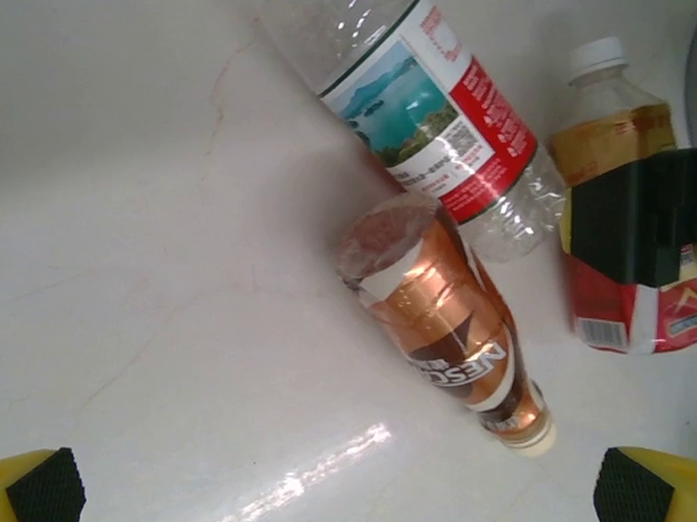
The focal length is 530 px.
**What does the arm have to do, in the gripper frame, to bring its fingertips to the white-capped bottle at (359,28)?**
11 mm right, 72 mm up, 172 mm forward.

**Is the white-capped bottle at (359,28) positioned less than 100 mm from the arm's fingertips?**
No.

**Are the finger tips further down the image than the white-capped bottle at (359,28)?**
Yes.

